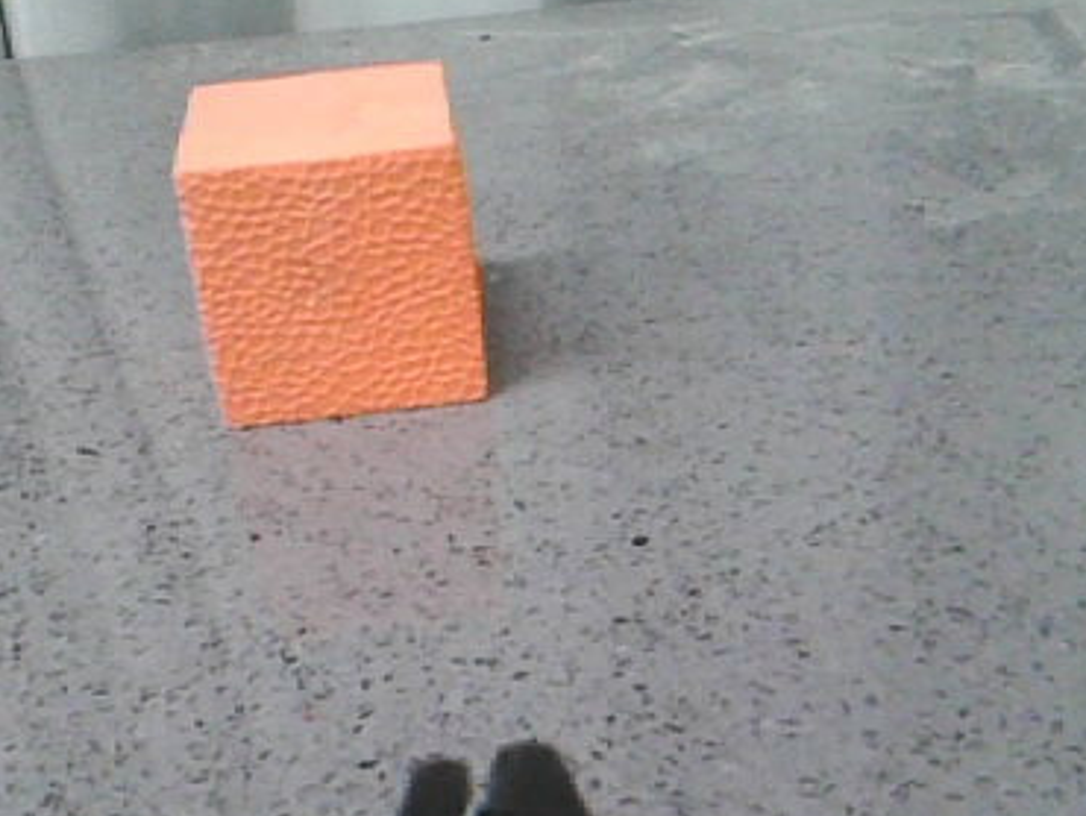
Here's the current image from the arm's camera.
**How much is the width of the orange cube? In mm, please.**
58 mm

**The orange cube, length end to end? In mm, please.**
83 mm

